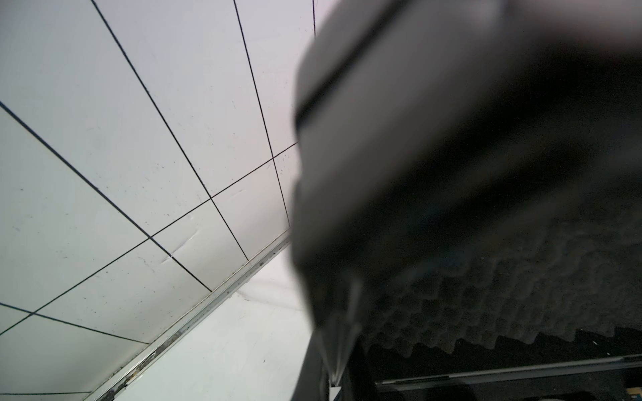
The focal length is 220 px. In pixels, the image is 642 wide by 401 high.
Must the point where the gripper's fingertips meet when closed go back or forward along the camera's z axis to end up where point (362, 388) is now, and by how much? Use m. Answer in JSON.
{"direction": "back", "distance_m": 0.037}

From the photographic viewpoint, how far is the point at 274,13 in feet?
0.650

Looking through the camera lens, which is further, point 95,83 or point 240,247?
point 240,247

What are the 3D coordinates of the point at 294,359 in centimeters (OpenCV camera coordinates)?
(-3.2, 14.8, 22.4)

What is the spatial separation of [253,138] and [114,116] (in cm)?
11.5

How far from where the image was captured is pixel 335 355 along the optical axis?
7.1 centimetres

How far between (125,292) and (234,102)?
0.204 meters

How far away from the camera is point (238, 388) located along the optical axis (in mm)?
212

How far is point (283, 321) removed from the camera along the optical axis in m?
0.246

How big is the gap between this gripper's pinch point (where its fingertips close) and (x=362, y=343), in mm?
157

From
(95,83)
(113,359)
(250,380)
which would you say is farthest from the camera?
(113,359)

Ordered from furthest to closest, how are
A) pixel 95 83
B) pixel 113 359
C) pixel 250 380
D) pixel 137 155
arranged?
pixel 113 359 → pixel 250 380 → pixel 137 155 → pixel 95 83

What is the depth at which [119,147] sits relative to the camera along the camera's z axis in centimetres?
16.3

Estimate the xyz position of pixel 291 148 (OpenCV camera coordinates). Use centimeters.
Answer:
(-4.7, -6.6, 30.4)

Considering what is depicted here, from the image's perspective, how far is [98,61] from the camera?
13.5cm

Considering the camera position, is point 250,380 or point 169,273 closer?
point 250,380

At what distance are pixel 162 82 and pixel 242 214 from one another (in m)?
0.162

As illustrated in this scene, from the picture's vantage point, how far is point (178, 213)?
0.728ft

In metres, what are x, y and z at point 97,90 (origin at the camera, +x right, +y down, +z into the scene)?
(-0.144, -0.065, 0.141)

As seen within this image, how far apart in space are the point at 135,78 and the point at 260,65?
9.9 centimetres

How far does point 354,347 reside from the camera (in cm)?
7.4

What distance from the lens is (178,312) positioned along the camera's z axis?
285 millimetres

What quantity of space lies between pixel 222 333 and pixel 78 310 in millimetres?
123

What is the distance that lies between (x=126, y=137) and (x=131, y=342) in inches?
9.02

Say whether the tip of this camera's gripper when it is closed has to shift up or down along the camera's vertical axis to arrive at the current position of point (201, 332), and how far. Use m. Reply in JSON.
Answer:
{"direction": "down", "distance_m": 0.084}

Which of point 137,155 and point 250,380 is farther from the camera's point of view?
point 250,380

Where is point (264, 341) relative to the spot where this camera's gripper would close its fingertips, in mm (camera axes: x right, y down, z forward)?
(-65, 87, 139)
